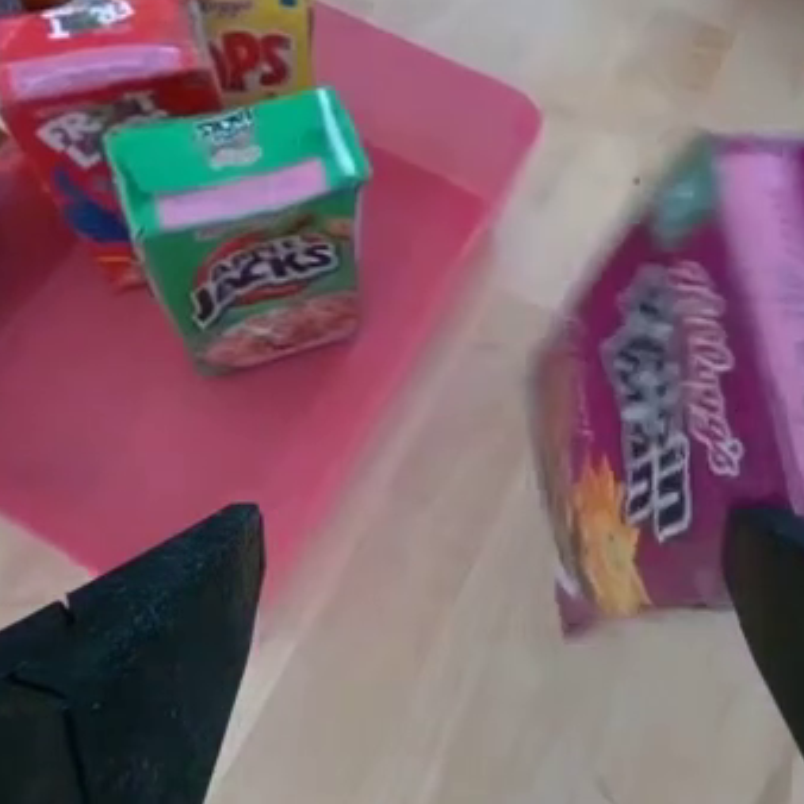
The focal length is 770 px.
which is closer to the gripper's fingertips, the pink plastic tray located at (13, 372) or the green carton located at (239, 181)? give the object's name.
The green carton.
Toward which side of the image, left or right, must the yellow carton located at (260, 17) move to be horizontally centred?
Right.
Does the red carton located at (91, 65) have to be shifted right or left in the frame to come in line with the gripper?
Right.
In the image, is the red carton located at (91, 65) down or up with respect to the pink plastic tray located at (13, 372)?
Up.
Which vertical direction in the frame gets the pink plastic tray located at (13, 372) over to the yellow carton located at (260, 17)?
Up.
